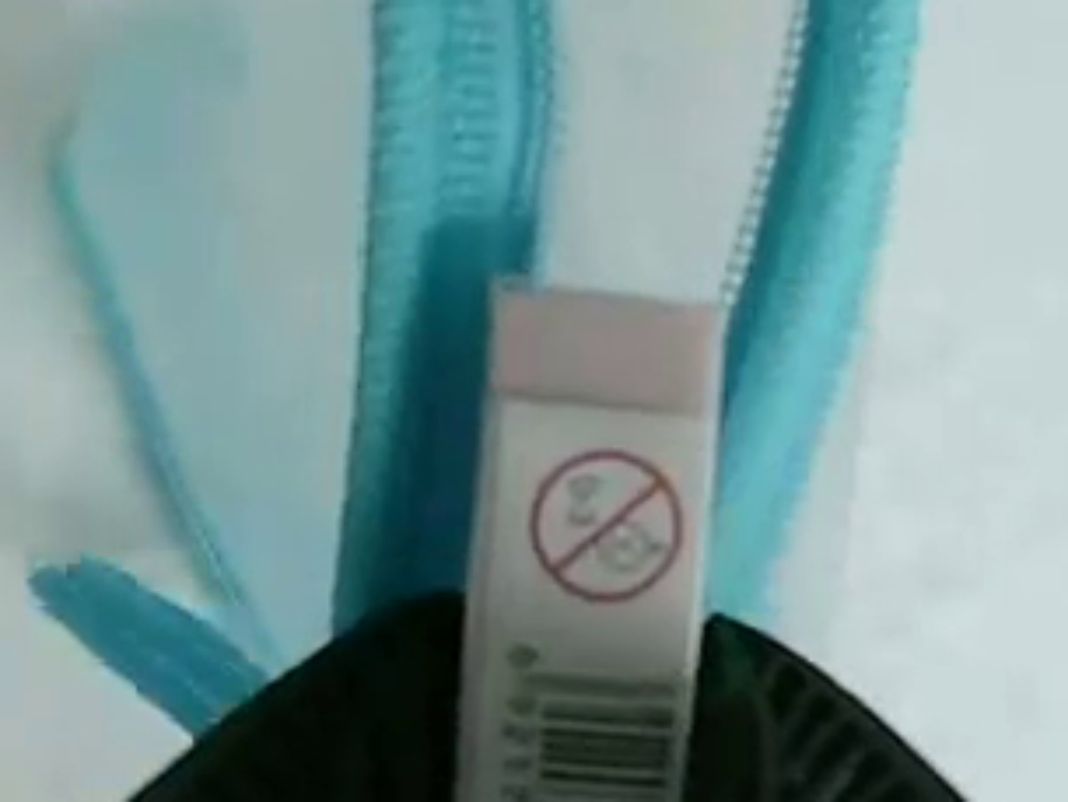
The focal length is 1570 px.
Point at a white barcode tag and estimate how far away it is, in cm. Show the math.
Pixel: (579, 649)
Edges: (465, 712), (684, 732)
Apparent span = sqrt((684 - 465)^2 + (732 - 712)^2) = 220 px
Actual span ≈ 1.7 cm
Depth = focal length * actual span / apparent span = 1570 * 1.7 / 220 = 12.1 cm
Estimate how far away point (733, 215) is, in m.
0.279
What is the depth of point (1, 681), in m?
0.252
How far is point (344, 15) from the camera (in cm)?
26.0
